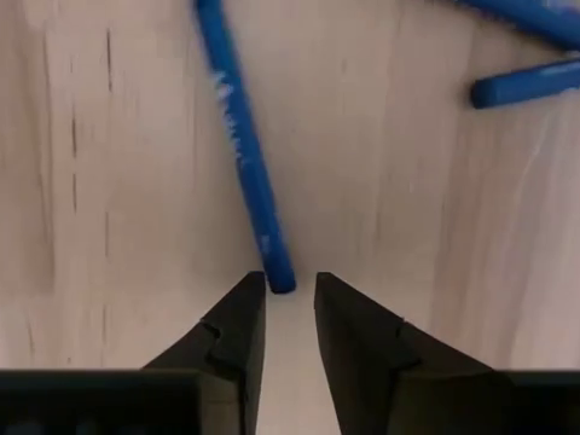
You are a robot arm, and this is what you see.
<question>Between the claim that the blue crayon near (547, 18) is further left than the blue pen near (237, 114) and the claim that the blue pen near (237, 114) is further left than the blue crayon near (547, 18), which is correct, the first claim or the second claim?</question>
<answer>The second claim.</answer>
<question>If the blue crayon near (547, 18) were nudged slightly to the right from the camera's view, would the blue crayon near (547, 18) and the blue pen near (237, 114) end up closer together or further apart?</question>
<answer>Further apart.</answer>
